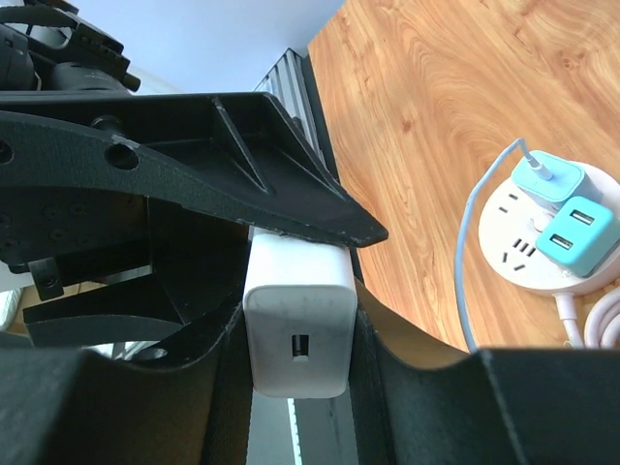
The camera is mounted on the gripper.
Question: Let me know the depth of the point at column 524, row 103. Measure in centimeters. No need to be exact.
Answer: 35 cm

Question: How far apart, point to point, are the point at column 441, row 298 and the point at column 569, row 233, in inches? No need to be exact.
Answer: 6 in

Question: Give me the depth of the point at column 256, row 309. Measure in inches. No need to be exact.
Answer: 4 in

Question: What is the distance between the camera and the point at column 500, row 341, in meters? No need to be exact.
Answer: 0.30 m

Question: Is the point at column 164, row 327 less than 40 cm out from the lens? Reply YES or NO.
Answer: YES

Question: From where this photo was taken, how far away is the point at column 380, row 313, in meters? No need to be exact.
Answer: 0.10 m

